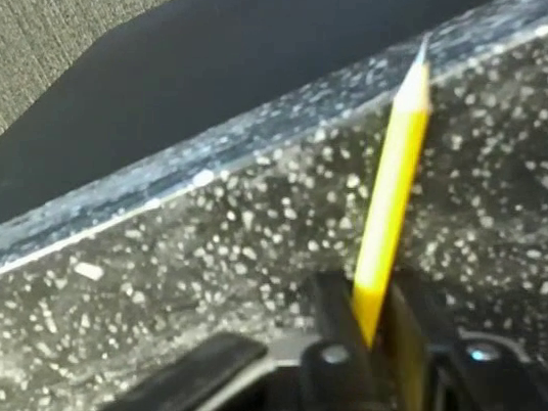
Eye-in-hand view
How far back from the lens is the surface at (x=454, y=85), in millimetres? Return JSON.
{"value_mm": 159}
Estimate the camera's range to the surface at (x=422, y=252). Answer in millimetres. Return JSON.
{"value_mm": 170}
Identify whichever of the surface at (x=356, y=126) and the surface at (x=193, y=370) lies farther from the camera. Return JSON.
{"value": "surface at (x=356, y=126)"}
Quick one: depth of the surface at (x=438, y=260), in millimetres? Return JSON.
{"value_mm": 171}
